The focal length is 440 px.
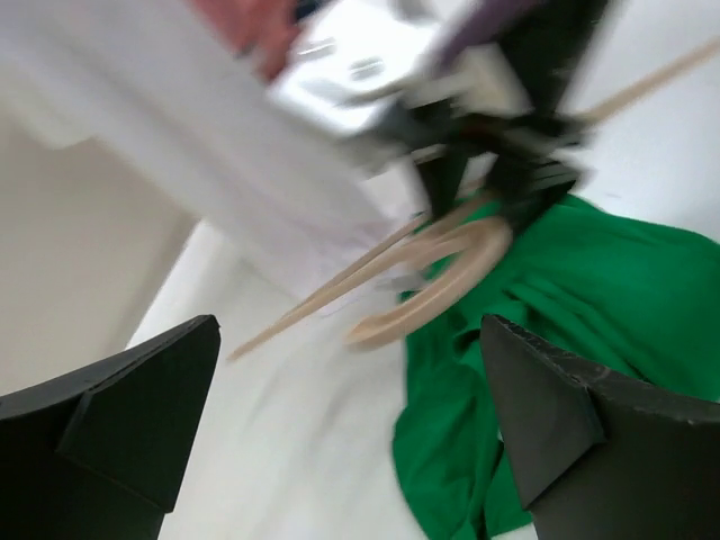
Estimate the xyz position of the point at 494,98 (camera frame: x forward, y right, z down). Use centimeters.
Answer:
(17.1, 5.1, -7.0)

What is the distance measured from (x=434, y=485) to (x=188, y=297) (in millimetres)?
478

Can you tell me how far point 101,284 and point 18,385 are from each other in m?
0.185

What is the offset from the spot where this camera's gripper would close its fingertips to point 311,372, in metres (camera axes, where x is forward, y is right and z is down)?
(0.381, -0.057, 0.100)

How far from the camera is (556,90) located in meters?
0.175

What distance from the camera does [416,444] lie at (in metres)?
0.429

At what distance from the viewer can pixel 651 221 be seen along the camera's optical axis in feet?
1.351

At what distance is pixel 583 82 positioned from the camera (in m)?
0.501

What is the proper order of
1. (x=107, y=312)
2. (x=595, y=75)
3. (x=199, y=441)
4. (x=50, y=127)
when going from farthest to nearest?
(x=107, y=312) → (x=199, y=441) → (x=595, y=75) → (x=50, y=127)

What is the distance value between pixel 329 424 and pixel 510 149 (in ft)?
1.311

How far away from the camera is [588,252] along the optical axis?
0.381m

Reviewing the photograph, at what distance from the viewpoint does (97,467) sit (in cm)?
8.5

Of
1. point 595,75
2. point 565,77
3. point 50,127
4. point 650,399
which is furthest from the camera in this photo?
point 595,75

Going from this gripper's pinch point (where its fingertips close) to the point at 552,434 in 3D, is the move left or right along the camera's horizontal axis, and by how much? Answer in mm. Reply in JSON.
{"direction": "right", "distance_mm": 46}

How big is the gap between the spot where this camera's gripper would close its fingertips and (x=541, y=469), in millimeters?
74

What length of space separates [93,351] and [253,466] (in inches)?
15.18

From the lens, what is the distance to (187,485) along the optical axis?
55.5cm

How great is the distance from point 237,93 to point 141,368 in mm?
309

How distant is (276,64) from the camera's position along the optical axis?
38.2cm

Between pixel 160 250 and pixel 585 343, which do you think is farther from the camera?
pixel 160 250

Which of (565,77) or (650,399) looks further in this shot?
(565,77)

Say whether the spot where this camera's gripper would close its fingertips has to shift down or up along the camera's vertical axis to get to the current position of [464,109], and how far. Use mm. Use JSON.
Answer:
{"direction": "up", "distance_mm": 81}

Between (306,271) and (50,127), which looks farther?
(306,271)

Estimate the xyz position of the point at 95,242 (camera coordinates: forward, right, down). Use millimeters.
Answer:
(671, -412, -52)

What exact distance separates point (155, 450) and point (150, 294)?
72.0 centimetres

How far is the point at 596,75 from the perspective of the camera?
0.496 meters

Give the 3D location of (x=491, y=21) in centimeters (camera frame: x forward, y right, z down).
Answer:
(16.5, 4.8, -9.6)
